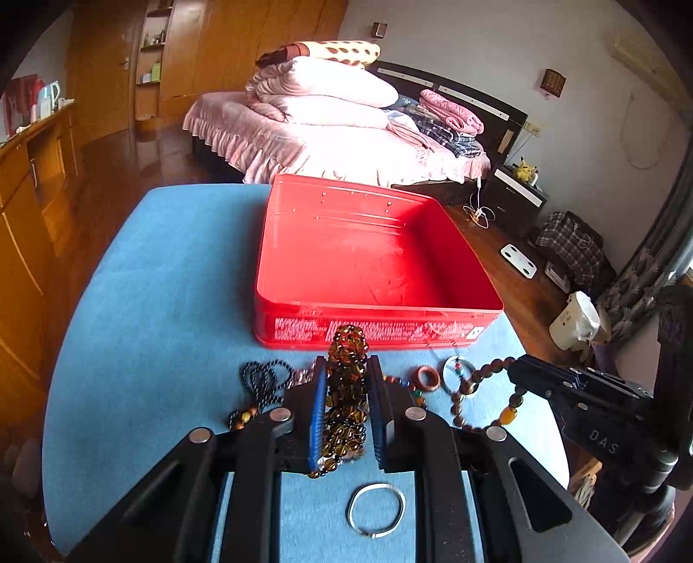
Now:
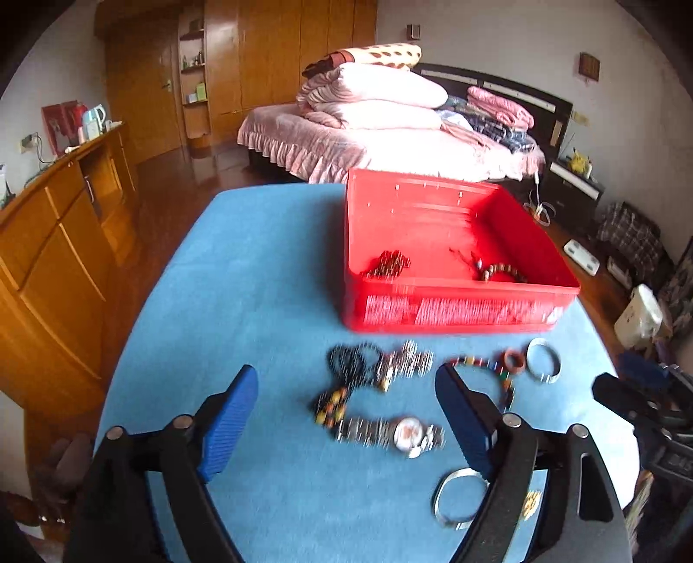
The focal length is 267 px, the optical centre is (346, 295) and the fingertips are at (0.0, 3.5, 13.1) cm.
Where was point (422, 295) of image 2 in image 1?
[331, 318]
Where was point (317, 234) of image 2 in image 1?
[242, 238]
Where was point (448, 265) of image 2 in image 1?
[368, 277]
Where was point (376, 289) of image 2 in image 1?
[283, 312]
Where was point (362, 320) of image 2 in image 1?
[273, 338]
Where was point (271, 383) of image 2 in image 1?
[186, 398]
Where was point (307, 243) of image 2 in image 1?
[231, 248]
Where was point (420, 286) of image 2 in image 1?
[328, 309]
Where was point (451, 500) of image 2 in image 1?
[364, 512]
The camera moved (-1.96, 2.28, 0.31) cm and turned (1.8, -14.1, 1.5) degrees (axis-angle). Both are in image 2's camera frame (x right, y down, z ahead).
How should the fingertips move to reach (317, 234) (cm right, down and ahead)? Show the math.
Same point in image 1: (242, 238)
Lens distortion: small
Without the rotation = (242, 238) rotated by (-1.8, 14.1, -1.5) degrees = (312, 252)
Shift in y = 252 − 234 = 18 px
Pixels from centre = 252 − 295 = -43 px
Depth = (focal length × move down − pixels from centre × move ahead) ÷ shift = (267 × 2.28 − (-43) × 0.31) ÷ 18 = (608.76 − (-13.33)) ÷ 18 = 622.09 ÷ 18 = 34.6 cm
Right of the camera ≈ -3.9 cm
Down from the camera ≈ -8.1 cm
From the fingertips = (right, down, depth) − fingertips = (-3.9, -8.1, 34.6) − (0.0, 3.5, 13.1) = (-3.9, -11.6, 21.5) cm
Would closing now pinch that exact spot? no
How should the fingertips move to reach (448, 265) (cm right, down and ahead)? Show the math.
Same point in image 1: (368, 277)
Lens distortion: too large to triangulate
Estimated depth ≈ 30.7 cm
Right of the camera ≈ 12.4 cm
Down from the camera ≈ -3.6 cm
From the fingertips = (right, down, depth) − fingertips = (12.4, -3.6, 30.7) − (0.0, 3.5, 13.1) = (12.4, -7.1, 17.6) cm
Would closing now pinch that exact spot? no
